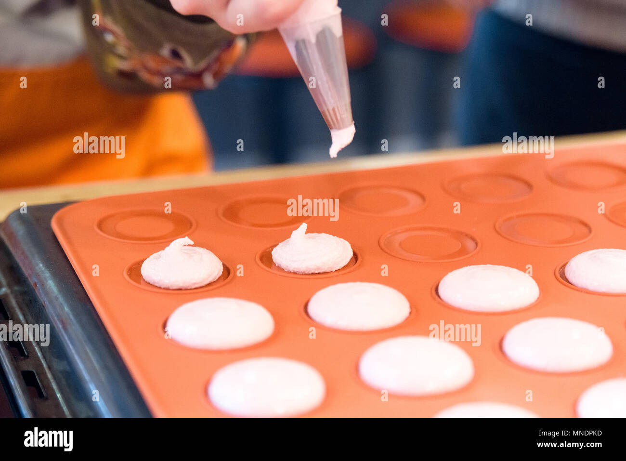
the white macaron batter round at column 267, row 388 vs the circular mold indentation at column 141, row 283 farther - the circular mold indentation
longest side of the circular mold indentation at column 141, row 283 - 4.5 centimeters
